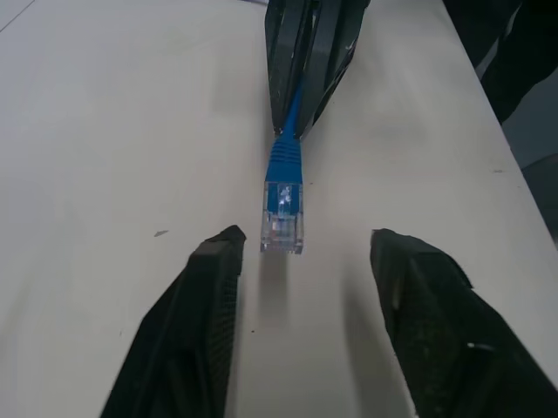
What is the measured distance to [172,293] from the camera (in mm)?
71

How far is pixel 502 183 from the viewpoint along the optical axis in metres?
0.161

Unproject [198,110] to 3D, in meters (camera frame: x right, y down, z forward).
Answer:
(-0.045, -0.056, 0.190)

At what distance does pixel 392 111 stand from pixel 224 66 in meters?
0.103

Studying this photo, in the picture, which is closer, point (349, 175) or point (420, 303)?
point (420, 303)

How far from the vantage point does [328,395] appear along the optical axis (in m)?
0.107

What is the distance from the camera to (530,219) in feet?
0.489

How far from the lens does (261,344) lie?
119 mm

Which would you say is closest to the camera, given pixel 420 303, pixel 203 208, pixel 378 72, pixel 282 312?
pixel 420 303

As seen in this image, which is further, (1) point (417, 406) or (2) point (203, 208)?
(2) point (203, 208)

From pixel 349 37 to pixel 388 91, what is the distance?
8.1 centimetres

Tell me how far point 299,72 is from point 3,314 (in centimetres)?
14.9

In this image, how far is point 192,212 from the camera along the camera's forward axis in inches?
6.05

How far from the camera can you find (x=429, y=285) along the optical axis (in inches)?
2.68

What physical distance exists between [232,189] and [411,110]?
0.111 metres

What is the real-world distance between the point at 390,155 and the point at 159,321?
13.8 centimetres

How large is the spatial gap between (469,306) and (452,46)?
0.232 m

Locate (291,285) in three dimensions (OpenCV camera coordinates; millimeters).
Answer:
(5, 29, 131)

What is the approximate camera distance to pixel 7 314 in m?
0.133

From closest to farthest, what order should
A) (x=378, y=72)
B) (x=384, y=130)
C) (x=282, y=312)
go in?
(x=282, y=312), (x=384, y=130), (x=378, y=72)

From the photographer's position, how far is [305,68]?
12.8 centimetres

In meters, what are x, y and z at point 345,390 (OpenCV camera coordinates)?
(0.021, 0.057, 0.108)

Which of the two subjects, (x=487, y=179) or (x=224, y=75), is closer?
(x=487, y=179)
